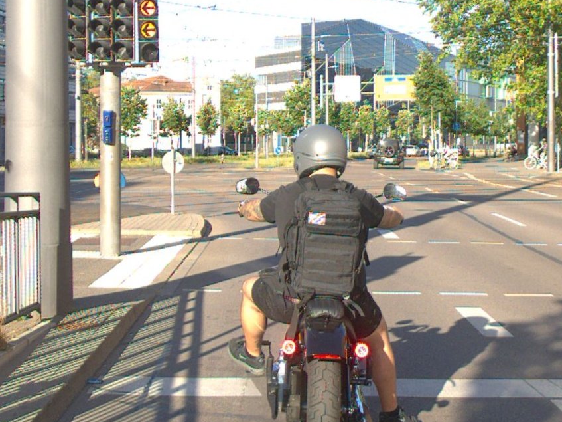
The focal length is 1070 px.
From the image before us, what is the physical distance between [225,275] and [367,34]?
3185 cm

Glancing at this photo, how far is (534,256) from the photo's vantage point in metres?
15.0

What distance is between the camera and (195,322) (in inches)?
366

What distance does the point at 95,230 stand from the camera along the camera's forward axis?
17.2 m

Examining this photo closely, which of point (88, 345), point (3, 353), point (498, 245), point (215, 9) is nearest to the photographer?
point (3, 353)

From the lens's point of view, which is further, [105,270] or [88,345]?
[105,270]

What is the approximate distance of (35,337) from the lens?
7.72 m

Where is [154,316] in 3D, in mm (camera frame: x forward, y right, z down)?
(9464, -1102, 872)

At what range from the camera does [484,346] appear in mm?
8313

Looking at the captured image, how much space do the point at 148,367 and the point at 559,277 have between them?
662cm

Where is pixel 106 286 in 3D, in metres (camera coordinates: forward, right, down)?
(11.27, -1.82, 0.74)

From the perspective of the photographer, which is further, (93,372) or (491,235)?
(491,235)

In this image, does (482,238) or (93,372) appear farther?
(482,238)

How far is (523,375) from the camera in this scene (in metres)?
7.28

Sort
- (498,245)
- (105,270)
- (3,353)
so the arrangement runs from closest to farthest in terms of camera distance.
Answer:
(3,353)
(105,270)
(498,245)

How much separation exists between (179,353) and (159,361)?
304mm

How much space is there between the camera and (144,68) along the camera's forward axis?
1414 cm

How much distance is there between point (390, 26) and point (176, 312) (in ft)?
93.9

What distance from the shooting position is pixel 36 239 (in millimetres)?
8353

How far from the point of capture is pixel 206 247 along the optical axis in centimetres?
1556

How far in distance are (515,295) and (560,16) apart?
54810mm

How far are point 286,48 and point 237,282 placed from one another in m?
35.7

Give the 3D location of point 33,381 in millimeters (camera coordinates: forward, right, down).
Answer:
(6385, -1450, 947)
